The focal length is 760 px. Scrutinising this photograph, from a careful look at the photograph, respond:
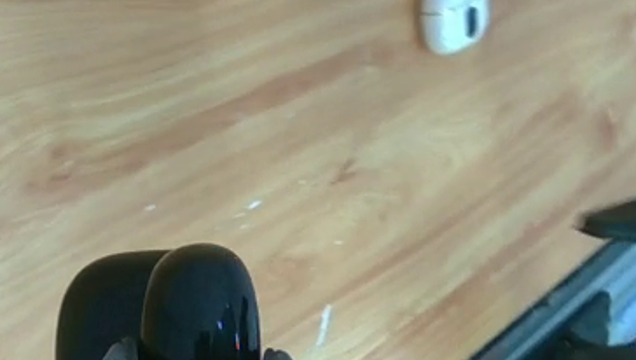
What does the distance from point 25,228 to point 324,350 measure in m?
0.23

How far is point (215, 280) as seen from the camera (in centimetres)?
13.6

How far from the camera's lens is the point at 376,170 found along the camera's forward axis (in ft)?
1.63

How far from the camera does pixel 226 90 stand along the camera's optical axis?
0.40 metres

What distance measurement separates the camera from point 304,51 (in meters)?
0.43

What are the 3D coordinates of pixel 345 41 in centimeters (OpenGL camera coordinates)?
(1.4, 7.9, -45.9)

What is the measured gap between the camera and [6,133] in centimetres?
30.9

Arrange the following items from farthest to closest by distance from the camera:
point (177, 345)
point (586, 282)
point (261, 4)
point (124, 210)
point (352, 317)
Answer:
point (586, 282) > point (352, 317) > point (261, 4) > point (124, 210) > point (177, 345)

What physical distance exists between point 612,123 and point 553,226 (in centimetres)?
12.3

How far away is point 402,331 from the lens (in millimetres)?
548

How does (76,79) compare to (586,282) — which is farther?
(586,282)

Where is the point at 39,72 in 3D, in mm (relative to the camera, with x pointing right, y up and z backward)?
(-120, 46, -318)

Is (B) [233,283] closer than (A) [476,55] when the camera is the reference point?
Yes

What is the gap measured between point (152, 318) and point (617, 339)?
80.2cm

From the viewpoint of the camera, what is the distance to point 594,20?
2.232 ft

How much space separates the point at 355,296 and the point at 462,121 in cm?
15.1

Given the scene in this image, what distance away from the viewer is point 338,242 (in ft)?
1.57

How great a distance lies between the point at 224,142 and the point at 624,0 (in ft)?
1.52

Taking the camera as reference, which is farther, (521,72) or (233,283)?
(521,72)

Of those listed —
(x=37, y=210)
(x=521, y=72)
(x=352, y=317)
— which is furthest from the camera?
(x=521, y=72)

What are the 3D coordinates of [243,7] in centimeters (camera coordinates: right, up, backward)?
(-3.9, 8.7, -39.8)

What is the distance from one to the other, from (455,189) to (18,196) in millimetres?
338

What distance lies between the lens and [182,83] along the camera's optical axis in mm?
375
